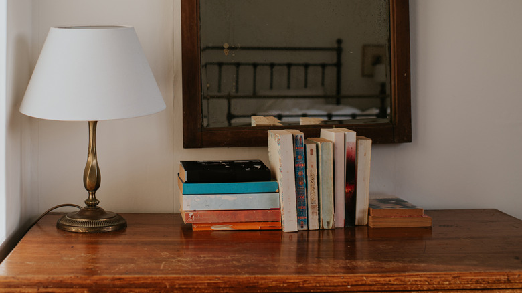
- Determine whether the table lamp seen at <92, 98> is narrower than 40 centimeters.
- yep
